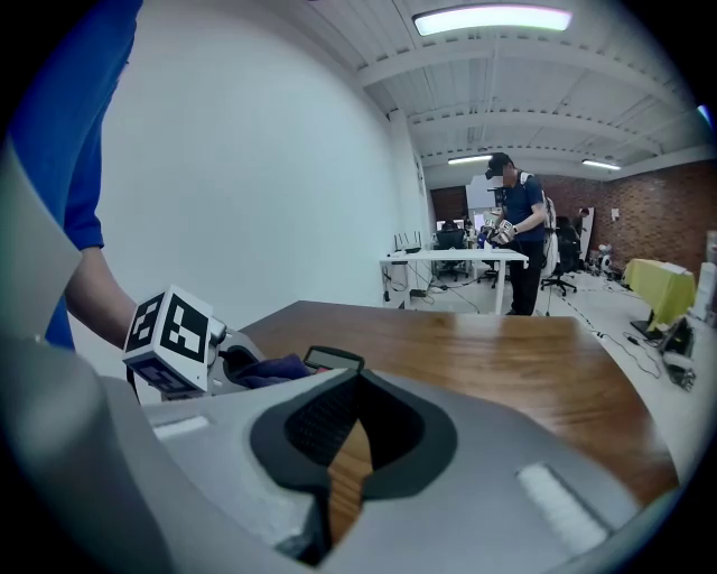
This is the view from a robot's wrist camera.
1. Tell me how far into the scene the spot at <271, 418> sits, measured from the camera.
5.0 cm from the camera.
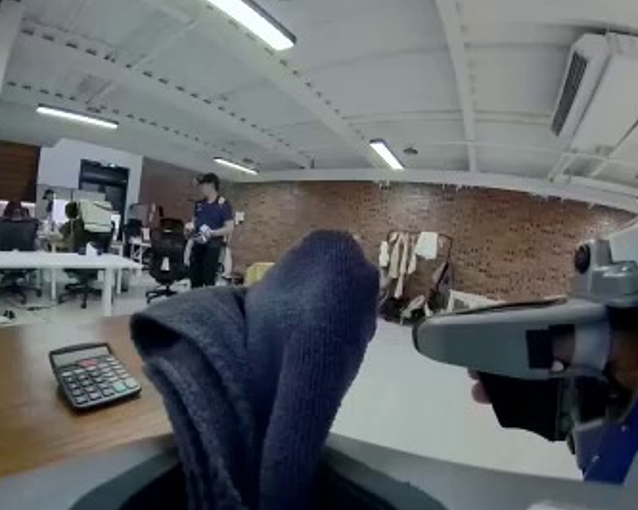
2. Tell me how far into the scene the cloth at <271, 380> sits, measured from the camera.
8.6 cm from the camera.
